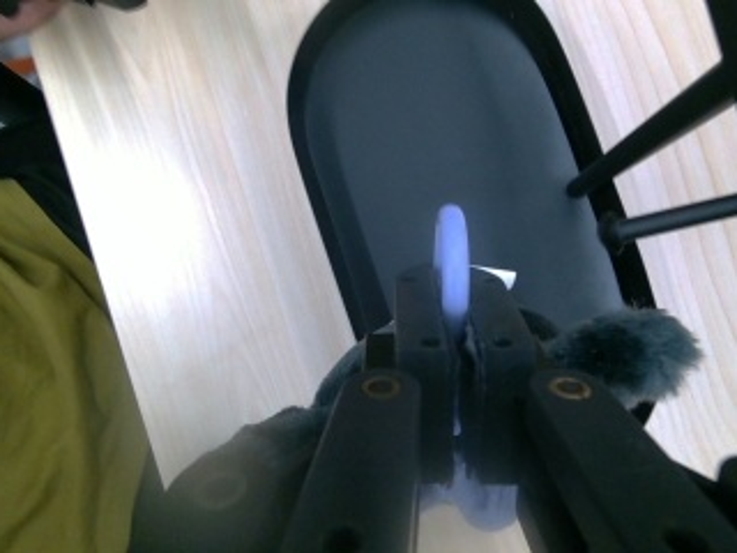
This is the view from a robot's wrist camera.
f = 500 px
### The surface at (378, 286) — depth?
I'd estimate 29.8 centimeters.

### Checking: how far is the surface at (553, 134) from my camera right now?
Maybe 27.8 centimeters.

### Estimate how far from the lens the surface at (659, 282) is.
Close to 27.4 centimeters.

### Checking: how far is the surface at (553, 240) from my camera right now?
Estimated at 27.9 centimeters.

### Give the depth of the surface at (388, 70) relative to the camera.
Its depth is about 29.6 centimeters.

